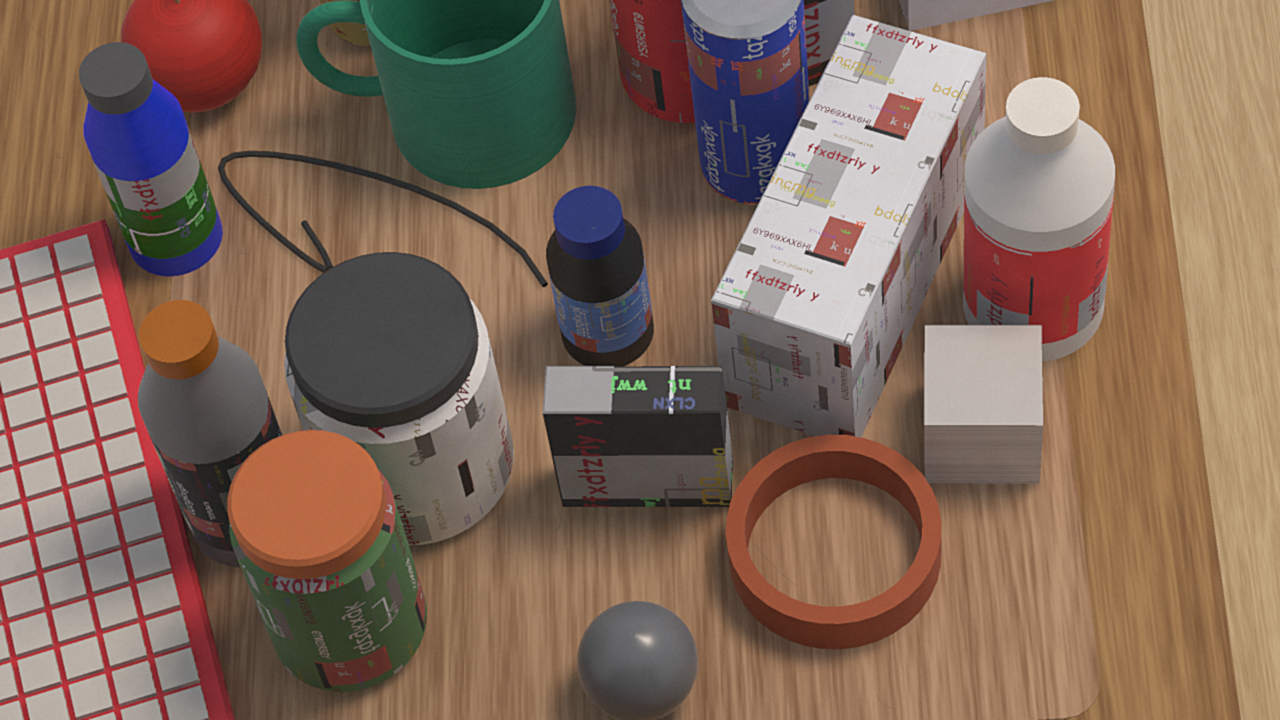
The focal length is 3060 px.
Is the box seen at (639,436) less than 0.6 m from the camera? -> no
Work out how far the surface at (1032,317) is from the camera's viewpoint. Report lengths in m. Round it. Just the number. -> 1.3
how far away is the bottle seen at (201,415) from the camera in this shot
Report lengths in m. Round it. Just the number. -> 1.2
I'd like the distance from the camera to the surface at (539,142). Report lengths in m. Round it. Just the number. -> 1.4
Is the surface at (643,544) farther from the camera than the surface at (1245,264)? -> no
